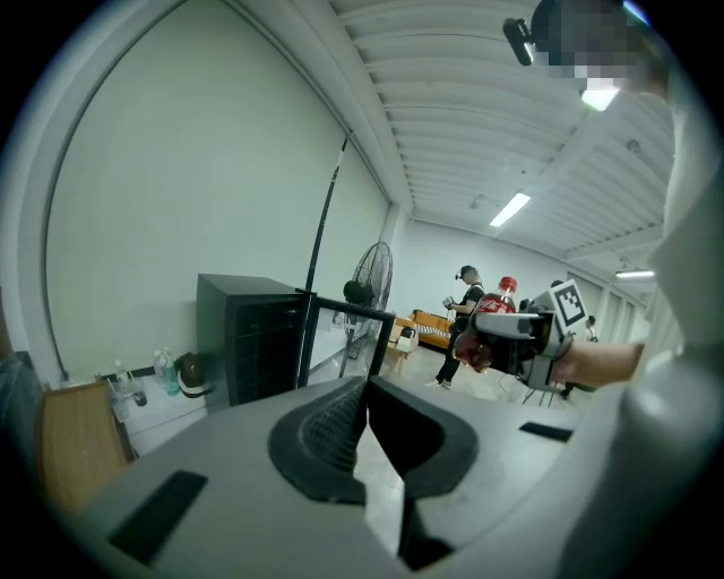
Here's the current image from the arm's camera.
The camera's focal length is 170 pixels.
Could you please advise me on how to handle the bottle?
Hold it upright with a firm but gentle grip, and avoid squeezing or shaking it.

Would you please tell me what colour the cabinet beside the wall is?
The cabinet is black.

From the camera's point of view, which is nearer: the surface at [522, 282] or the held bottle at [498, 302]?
the held bottle at [498, 302]

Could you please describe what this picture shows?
This is a fisheye view of a bright indoor room with a dark gripper in the foreground, a hand-worn device holding a bottle on the right, a black cabinet and a standing fan on the left and centre, and a person standing in the background.

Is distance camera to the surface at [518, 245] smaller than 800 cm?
yep

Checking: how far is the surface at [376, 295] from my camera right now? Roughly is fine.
127 cm

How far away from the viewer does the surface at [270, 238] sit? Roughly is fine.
112 cm

